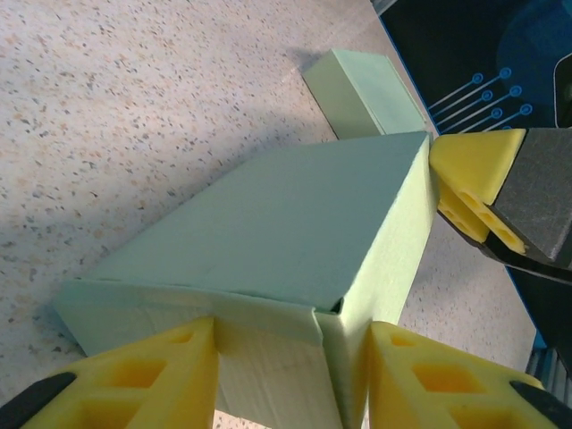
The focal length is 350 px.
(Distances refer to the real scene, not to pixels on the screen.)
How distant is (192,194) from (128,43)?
102mm

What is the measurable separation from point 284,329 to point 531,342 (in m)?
0.586

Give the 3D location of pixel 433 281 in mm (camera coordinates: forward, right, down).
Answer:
(364, 154, 70)

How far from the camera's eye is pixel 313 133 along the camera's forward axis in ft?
1.038

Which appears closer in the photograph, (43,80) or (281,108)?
(43,80)

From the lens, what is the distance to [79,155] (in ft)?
0.525

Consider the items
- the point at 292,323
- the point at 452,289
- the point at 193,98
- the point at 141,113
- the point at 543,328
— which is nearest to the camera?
the point at 292,323

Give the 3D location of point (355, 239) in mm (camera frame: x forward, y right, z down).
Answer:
(98, 19, 7)

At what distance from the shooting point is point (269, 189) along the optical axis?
158mm

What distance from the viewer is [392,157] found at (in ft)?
0.507

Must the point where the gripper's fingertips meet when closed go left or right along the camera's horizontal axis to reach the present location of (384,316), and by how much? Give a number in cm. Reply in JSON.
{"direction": "right", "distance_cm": 2.8}

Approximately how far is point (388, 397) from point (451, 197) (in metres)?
0.154

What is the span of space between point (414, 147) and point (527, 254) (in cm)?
7.1

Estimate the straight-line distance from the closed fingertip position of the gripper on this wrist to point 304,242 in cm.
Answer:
2.8

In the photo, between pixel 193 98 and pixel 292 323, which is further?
pixel 193 98

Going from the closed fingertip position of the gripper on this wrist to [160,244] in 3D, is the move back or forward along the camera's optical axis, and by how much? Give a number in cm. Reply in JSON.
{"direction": "forward", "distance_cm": 3.7}

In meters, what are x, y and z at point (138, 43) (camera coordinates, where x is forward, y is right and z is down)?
(0.213, -0.091, -0.106)

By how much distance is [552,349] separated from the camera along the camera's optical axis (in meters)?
0.577

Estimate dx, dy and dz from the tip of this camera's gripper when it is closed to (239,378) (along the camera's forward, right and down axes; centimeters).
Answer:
(0.2, -1.4, 1.1)

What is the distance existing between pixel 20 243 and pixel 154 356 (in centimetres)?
9.7

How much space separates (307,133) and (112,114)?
0.171 m

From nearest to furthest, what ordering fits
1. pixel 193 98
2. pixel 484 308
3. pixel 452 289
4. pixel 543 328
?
1. pixel 193 98
2. pixel 452 289
3. pixel 484 308
4. pixel 543 328

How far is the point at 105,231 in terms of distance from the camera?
154mm

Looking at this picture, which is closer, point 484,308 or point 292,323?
point 292,323

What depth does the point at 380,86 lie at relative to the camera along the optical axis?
0.370 meters

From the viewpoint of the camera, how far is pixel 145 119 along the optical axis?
0.194 meters

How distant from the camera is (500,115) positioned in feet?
1.988
